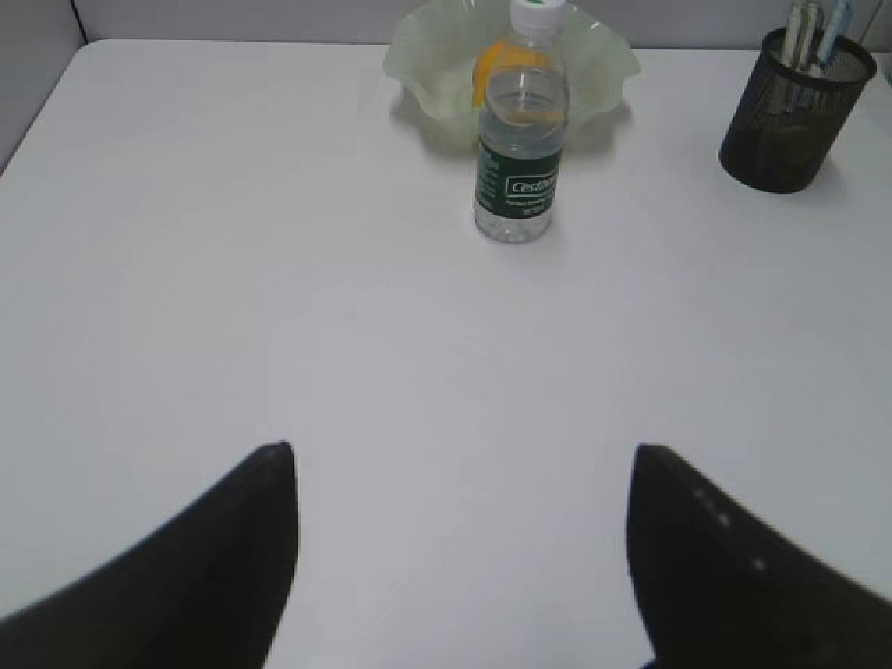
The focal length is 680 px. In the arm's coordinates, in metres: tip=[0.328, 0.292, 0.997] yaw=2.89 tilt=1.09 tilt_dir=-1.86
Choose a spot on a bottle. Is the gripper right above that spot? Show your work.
Bottle: at (527, 94)
Where the gripper would land: below the picture
Error right in the picture ≈ 0.053 m
Error up in the picture ≈ 0.333 m
Picture right, in the arm's axes = (cos(yaw), sin(yaw)) = (cos(2.89), sin(2.89)) = (-0.969, 0.249)
Picture up, in the arm's axes = (-sin(yaw), cos(yaw)) = (-0.249, -0.969)
Move = error right · picture right + error up · picture up = 0.053 · (-0.969, 0.249) + 0.333 · (-0.249, -0.969) = (-0.134, -0.309) m
New position = tip + move = (0.328, 0.292) + (-0.134, -0.309) = (0.194, -0.017) m
Length of the move = √((-0.134)² + (-0.309)²) = 0.337 m
Lined up (within 0.02 m)? 0.337 ≥ 0.02, so no
